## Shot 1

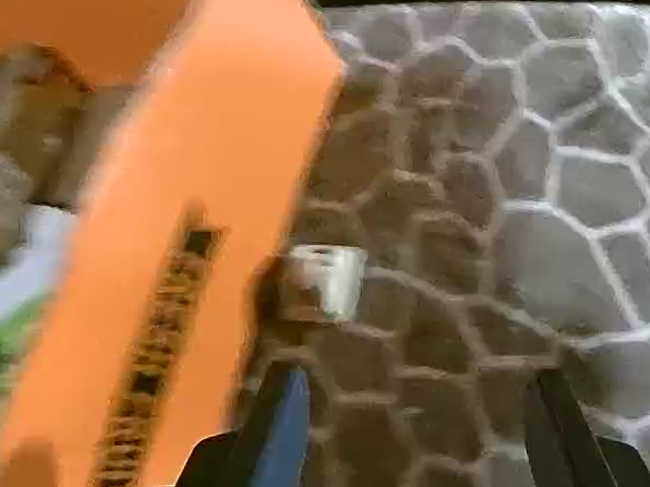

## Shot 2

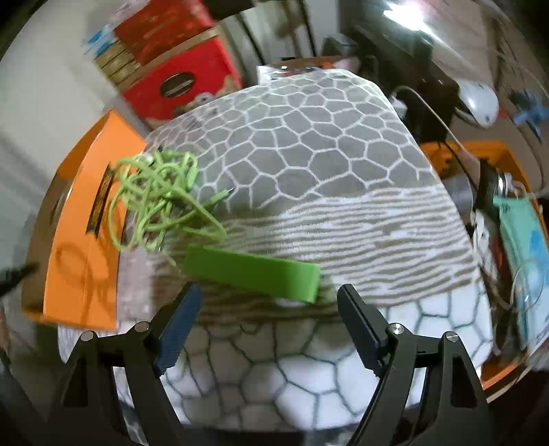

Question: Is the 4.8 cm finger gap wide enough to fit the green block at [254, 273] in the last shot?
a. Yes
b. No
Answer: a.

